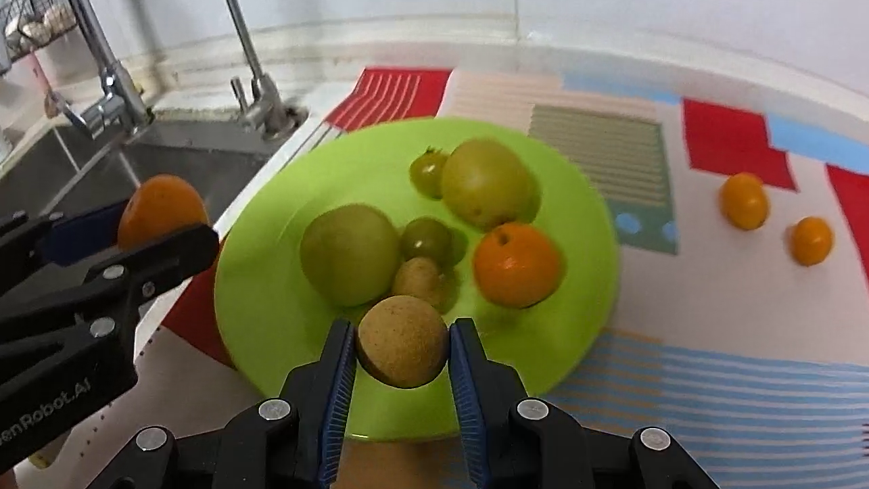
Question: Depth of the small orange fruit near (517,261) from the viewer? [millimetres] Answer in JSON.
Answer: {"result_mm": 176}

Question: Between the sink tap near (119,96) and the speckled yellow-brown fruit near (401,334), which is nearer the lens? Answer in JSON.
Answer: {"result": "speckled yellow-brown fruit"}

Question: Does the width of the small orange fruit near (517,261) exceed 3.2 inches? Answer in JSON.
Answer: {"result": false}

